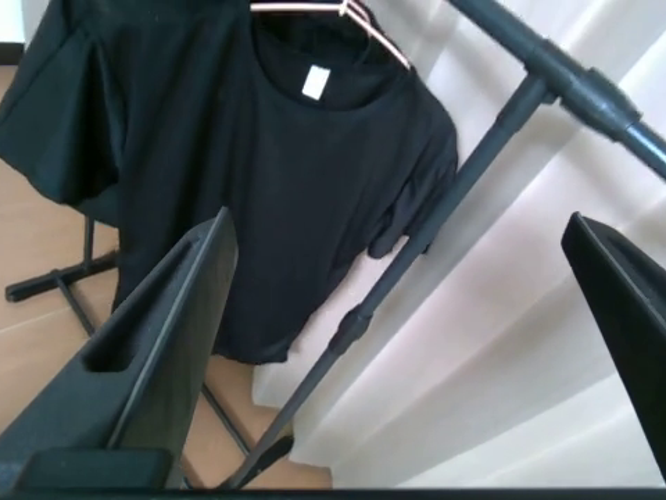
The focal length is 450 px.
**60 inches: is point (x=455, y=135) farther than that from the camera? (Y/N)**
N

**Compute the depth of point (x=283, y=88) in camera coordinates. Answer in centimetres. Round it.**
56 centimetres or so.

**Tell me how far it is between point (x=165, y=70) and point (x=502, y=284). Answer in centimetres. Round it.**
roughly 54 centimetres

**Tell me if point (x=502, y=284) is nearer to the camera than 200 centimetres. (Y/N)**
Y

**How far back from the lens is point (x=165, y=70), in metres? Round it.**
0.53 metres or so.

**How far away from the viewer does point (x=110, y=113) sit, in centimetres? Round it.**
The camera is 57 centimetres from point (x=110, y=113).

